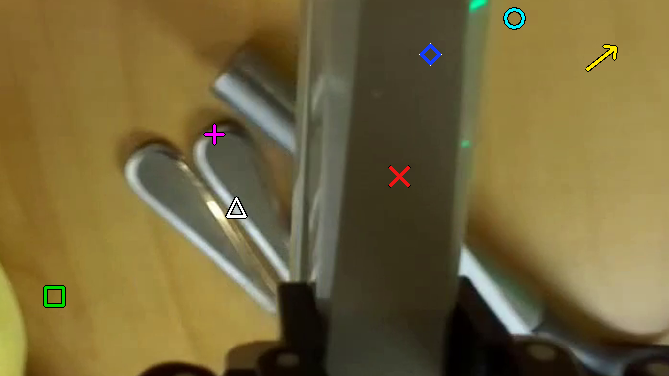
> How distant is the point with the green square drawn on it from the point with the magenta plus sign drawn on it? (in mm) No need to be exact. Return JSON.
{"value_mm": 106}
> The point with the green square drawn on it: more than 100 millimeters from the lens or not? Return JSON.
{"value": true}
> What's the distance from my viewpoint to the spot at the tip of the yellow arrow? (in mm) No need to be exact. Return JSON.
{"value_mm": 270}
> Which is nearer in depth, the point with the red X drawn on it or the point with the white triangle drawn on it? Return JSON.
{"value": "point with the red X drawn on it"}
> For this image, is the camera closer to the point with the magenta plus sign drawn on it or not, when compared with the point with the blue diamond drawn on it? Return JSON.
{"value": false}
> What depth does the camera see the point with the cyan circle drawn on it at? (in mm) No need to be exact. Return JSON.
{"value_mm": 263}
